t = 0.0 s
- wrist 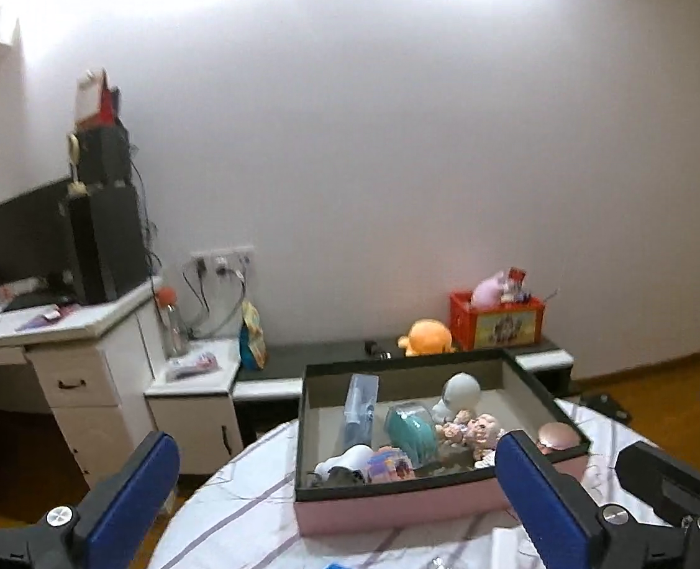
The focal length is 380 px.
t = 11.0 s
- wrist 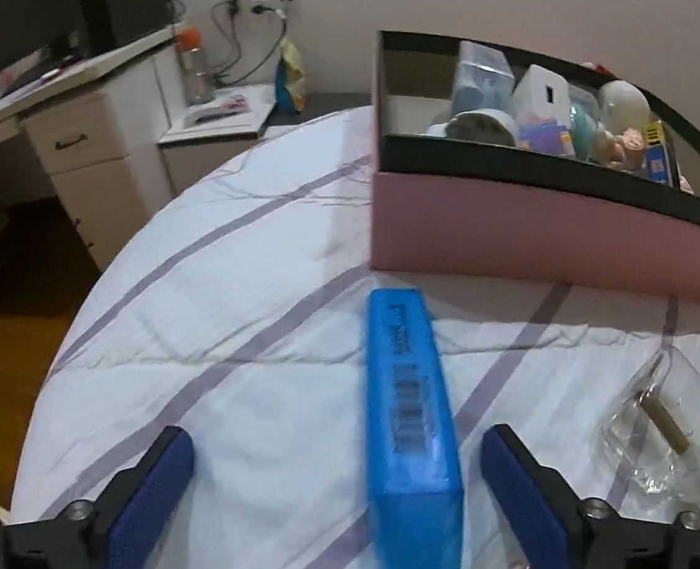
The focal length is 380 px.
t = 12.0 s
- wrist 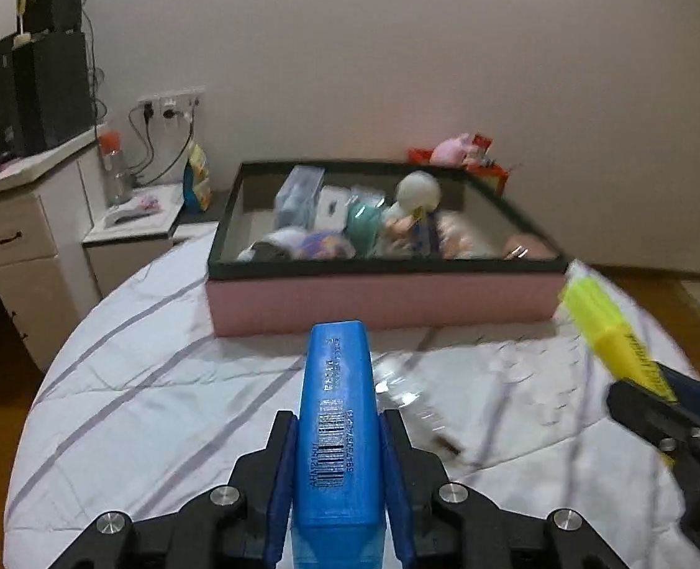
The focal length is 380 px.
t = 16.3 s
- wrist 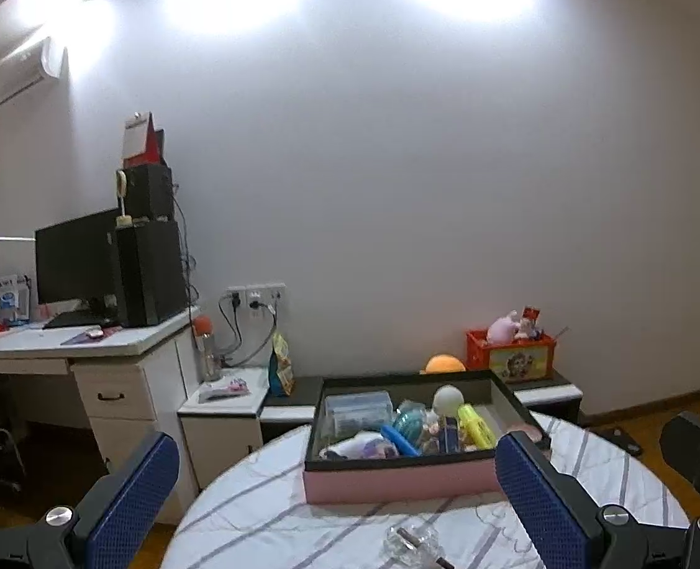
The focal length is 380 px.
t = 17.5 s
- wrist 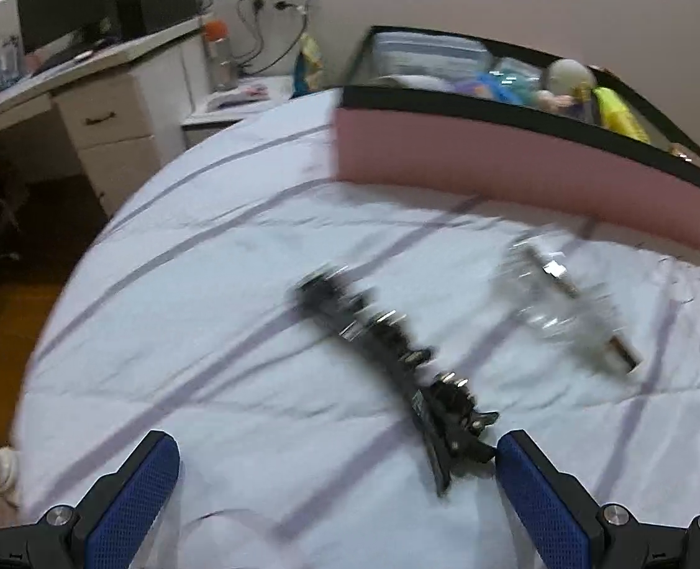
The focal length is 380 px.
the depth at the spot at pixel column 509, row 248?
approximately 174 millimetres
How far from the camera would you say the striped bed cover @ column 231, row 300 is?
approximately 149 millimetres
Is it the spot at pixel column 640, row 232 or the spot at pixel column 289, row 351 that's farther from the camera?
the spot at pixel column 640, row 232
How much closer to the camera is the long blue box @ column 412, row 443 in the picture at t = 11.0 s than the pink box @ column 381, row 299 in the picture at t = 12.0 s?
176 millimetres
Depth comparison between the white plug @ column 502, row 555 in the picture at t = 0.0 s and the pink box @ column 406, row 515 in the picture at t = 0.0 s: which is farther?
the pink box
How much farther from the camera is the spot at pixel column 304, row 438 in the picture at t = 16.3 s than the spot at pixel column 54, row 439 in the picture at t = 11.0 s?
413 millimetres
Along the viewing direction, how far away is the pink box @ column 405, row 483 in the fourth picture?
approximately 360 millimetres
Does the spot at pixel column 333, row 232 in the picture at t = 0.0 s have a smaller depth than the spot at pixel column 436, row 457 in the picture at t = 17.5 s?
no
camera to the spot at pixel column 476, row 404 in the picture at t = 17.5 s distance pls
approximately 119 millimetres
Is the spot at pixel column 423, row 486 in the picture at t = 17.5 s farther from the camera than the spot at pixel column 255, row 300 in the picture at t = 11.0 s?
no
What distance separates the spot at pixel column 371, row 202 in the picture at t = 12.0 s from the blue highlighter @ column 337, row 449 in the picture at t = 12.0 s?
approximately 264 millimetres
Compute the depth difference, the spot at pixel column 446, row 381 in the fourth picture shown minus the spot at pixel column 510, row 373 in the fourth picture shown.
approximately -749 millimetres
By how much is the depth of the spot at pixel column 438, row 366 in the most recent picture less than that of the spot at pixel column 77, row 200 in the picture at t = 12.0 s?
784 millimetres
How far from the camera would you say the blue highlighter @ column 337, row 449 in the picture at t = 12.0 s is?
approximately 94 millimetres
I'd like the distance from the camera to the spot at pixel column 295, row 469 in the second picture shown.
approximately 98 millimetres
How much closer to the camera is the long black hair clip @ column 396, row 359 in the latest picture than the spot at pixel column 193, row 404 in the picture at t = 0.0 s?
946 millimetres
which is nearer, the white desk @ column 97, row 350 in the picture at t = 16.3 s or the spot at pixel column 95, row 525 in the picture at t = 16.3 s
the spot at pixel column 95, row 525 in the picture at t = 16.3 s
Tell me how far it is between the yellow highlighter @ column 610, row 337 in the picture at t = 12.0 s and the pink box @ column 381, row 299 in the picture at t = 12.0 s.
approximately 158 millimetres
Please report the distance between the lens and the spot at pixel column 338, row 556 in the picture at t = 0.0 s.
approximately 254 millimetres
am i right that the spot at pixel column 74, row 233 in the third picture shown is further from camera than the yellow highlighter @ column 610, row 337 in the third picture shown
yes
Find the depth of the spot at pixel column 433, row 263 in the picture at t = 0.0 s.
approximately 1435 millimetres
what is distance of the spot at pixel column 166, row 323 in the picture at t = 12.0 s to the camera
approximately 262 millimetres
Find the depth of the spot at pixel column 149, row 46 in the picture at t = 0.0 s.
approximately 1135 millimetres
